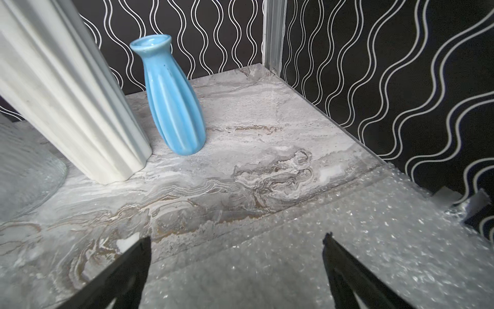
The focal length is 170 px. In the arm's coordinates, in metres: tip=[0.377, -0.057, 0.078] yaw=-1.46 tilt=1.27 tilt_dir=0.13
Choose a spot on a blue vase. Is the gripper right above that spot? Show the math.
Blue vase: pixel (171, 102)
Going straight down, the gripper lands at: (245, 281)
Offset right in the image ≈ -0.073 m
Offset up in the image ≈ 0.130 m
Image right, in the arm's axes = (cos(yaw), sin(yaw)) = (cos(-1.46), sin(-1.46)) = (0.111, -0.994)
Image up, in the arm's axes = (-sin(yaw), cos(yaw)) = (0.994, 0.111)
Move = offset right * image right + offset up * image up = -0.073 * (0.111, -0.994) + 0.130 * (0.994, 0.111) = (0.121, 0.087) m
Goal = tip + move = (0.377, -0.057) + (0.121, 0.087) = (0.498, 0.030) m
Length of the move = sqrt(0.121^2 + 0.087^2) = 0.149 m
Lined up (within 0.02 m)? 0.149 >= 0.02, so no
